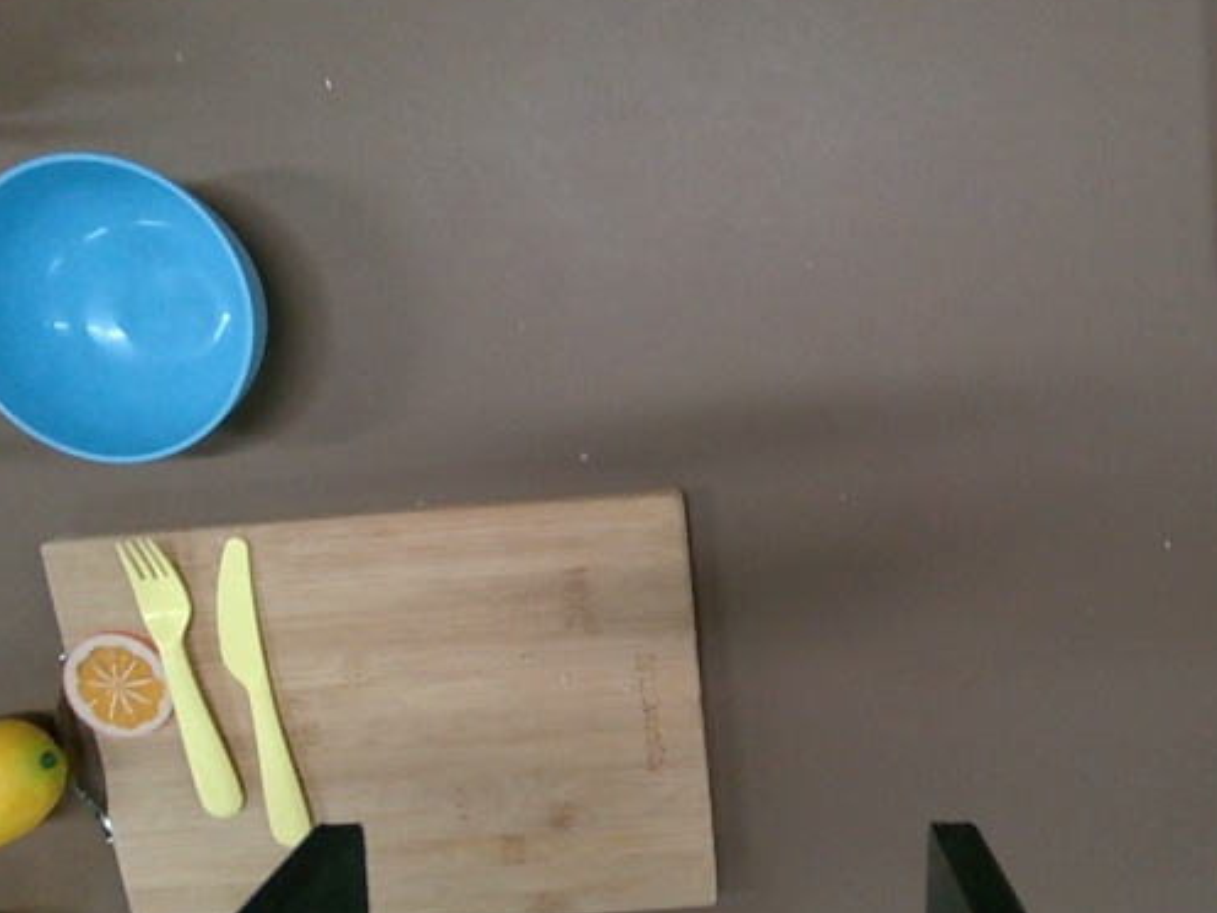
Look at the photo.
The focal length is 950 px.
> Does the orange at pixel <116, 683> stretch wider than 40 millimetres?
Yep
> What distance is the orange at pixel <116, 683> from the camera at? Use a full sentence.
The distance between the lens and the orange at pixel <116, 683> is 49.5 centimetres.
